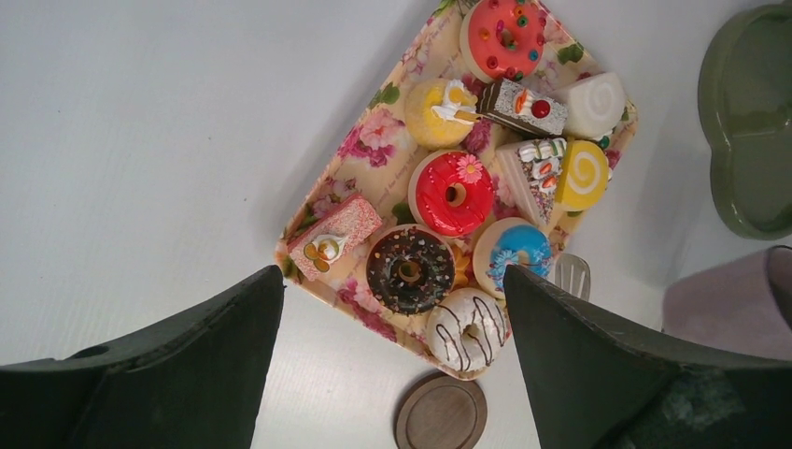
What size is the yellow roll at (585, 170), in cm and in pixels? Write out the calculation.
True span ≈ 5.7 cm
Edges: (577, 210), (591, 142)
Span in the image = √((591 - 577)² + (210 - 142)²) = 69 px
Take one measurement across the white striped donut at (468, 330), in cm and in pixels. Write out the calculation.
True span ≈ 6.7 cm
Edges: (444, 364), (490, 295)
Span in the image = √((490 - 444)² + (364 - 295)²) = 83 px
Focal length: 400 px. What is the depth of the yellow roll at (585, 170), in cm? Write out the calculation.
Depth = focal length × true span / span in the image = 400 × 5.7 / 69 = 33.0 cm
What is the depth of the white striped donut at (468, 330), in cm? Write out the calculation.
Depth = focal length × true span / span in the image = 400 × 6.7 / 83 = 32.3 cm
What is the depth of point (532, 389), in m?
0.12
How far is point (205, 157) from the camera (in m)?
0.28
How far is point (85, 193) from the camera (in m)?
0.26
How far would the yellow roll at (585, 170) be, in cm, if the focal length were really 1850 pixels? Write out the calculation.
Depth = focal length × true span / span in the image = 1850 × 5.7 / 69 = 152.8 cm
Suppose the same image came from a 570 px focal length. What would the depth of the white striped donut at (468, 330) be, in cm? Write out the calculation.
Depth = focal length × true span / span in the image = 570 × 6.7 / 83 = 46.0 cm
